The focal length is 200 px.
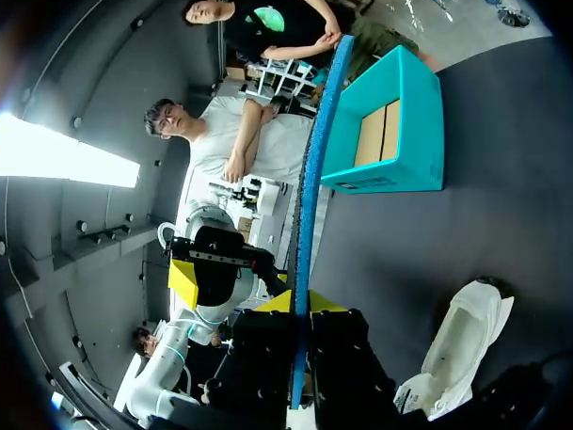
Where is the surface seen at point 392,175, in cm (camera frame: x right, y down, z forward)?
(19.2, -7.3, 31.7)

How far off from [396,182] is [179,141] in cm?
498.2

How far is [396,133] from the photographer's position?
43.7 cm

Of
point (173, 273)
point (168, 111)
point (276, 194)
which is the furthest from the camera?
point (276, 194)

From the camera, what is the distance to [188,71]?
320.9 cm

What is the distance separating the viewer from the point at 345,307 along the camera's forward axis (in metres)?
0.499

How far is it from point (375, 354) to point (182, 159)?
495.7cm

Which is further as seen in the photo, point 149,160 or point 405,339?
point 149,160

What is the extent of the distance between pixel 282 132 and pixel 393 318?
0.869 m

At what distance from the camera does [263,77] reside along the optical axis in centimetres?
351.3

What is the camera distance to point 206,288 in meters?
0.236

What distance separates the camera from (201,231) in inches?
8.79

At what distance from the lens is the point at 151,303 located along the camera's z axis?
4.124 meters

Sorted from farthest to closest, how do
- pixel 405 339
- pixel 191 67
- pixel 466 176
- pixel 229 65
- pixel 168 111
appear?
pixel 229 65
pixel 191 67
pixel 168 111
pixel 405 339
pixel 466 176

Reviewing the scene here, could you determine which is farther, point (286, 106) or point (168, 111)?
point (286, 106)

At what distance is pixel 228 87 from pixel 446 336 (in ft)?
18.396

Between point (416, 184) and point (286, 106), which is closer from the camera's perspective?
point (416, 184)

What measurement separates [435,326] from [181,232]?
46.7 cm

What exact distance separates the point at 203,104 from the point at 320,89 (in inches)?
115.50

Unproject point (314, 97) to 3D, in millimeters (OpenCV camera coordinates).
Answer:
(506, -2287, 3325)

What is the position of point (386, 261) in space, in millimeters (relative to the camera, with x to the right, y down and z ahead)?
(227, 106, 403)

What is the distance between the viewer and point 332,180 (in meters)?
0.498

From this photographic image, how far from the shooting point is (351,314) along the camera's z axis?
7.9cm
